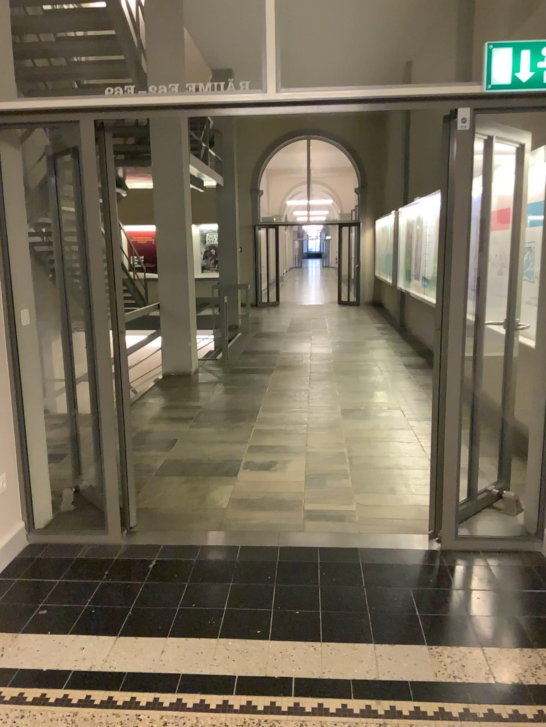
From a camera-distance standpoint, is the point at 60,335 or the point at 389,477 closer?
the point at 60,335

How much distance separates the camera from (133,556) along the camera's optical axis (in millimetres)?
3016

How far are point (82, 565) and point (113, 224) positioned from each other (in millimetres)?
1690

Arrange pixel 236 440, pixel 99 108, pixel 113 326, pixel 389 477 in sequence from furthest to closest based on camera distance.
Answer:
pixel 236 440, pixel 389 477, pixel 113 326, pixel 99 108

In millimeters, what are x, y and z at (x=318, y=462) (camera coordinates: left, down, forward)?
(-331, 762, 4289)

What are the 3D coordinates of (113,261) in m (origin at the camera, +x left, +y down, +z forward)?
(0.81, -0.48, 3.09)

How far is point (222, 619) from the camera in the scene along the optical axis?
2.48 meters

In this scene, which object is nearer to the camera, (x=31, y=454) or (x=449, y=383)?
(x=449, y=383)

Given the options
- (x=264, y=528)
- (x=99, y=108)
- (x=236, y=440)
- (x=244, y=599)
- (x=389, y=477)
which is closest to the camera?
(x=244, y=599)

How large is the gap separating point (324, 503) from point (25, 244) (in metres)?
2.22

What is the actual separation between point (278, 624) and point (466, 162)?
2169mm

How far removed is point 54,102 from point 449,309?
2.08 m

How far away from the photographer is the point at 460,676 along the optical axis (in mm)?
2139

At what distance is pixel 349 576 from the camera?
9.16 feet

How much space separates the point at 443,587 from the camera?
2678 mm

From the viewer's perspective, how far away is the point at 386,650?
2.26 m

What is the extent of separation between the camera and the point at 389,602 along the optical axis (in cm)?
258

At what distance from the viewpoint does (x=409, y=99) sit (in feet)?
8.85

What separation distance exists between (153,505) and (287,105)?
7.68 ft

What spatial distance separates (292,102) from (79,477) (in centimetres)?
256

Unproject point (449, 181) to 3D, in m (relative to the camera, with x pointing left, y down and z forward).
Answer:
(-0.81, -0.79, 2.76)

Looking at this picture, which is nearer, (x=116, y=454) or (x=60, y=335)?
(x=116, y=454)

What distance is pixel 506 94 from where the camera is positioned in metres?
2.61
